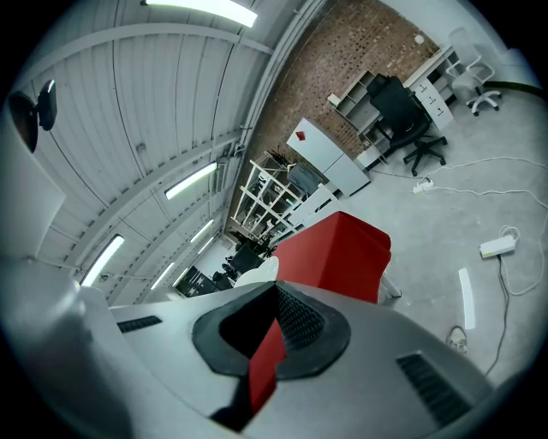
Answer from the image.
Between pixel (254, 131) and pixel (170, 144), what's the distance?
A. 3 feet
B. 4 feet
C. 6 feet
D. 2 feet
C
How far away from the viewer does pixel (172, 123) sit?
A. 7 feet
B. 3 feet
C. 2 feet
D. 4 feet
D
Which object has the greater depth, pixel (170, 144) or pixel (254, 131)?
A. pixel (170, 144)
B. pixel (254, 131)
B
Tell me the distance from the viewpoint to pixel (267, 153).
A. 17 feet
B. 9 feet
B
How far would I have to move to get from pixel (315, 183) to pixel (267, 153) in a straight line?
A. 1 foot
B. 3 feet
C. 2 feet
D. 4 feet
D
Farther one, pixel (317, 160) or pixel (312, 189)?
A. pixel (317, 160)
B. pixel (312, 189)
B
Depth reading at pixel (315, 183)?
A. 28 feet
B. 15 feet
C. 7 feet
C
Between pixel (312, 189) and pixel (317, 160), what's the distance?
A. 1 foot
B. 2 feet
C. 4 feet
B
